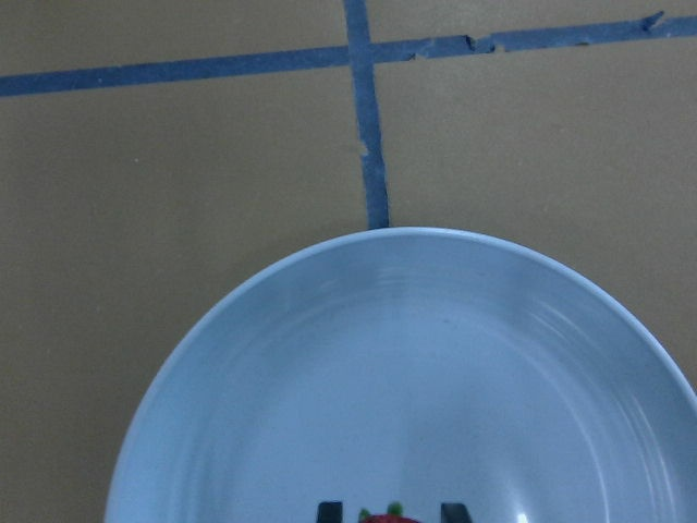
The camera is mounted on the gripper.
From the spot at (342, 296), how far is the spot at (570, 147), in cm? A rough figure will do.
I get 12 cm.

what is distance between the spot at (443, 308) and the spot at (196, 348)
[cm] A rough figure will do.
Just about 9 cm.

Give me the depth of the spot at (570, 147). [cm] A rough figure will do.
21 cm or so.

